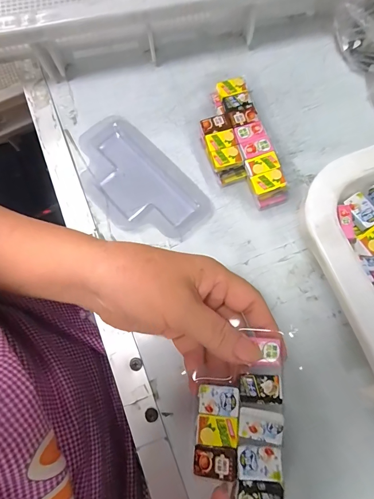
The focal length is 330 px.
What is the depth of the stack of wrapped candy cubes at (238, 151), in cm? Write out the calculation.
Endpoints: (218, 82), (272, 205)
True size ≈ 12.1 cm
Size in the image = √((272 − 218)² + (205 − 82)²) = 134 px
Distance = focal length × true size / size in the image = 330 × 12.1 / 134 = 29.8 cm
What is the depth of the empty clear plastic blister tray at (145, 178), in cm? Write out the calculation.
Endpoints: (84, 132), (186, 234)
True size ≈ 13.3 cm
Size in the image = √((186 − 84)² + (234 − 132)²) = 144 px
Distance = focal length × true size / size in the image = 330 × 13.3 / 144 = 30.5 cm
